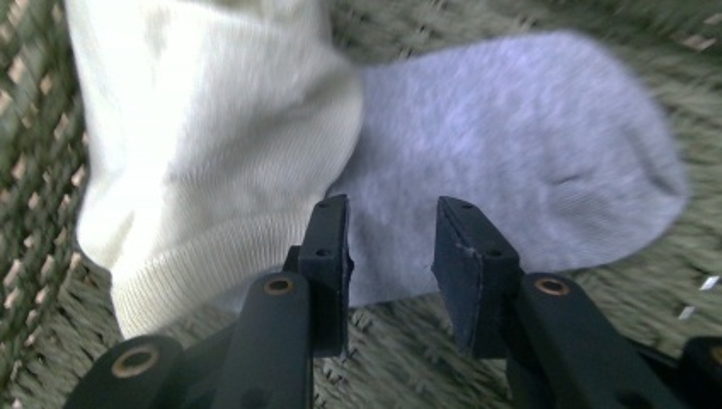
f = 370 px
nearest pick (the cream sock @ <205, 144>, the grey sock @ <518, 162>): cream sock
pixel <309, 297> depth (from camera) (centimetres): 6.6
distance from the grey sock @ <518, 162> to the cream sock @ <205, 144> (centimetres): 8.2
